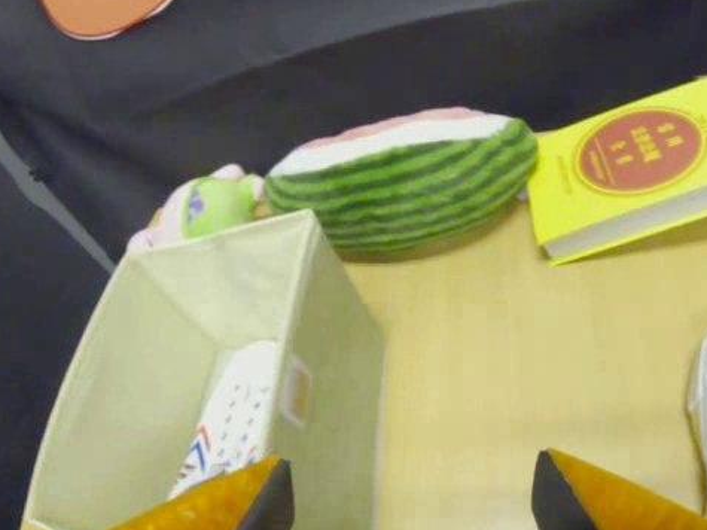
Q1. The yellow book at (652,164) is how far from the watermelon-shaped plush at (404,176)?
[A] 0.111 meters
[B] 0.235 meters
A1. [B]

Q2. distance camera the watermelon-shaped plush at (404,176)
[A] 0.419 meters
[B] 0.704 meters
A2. [A]

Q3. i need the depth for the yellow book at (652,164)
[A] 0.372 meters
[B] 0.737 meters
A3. [A]

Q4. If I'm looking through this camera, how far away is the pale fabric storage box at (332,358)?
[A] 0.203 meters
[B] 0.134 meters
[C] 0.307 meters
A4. [C]

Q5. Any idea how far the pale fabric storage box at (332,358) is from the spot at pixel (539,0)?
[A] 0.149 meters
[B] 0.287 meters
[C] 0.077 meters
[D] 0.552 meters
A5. [D]

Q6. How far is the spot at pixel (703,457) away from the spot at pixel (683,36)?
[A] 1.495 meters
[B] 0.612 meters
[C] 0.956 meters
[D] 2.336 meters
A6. [B]

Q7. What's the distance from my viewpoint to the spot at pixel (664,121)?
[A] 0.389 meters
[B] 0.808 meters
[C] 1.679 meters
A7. [A]

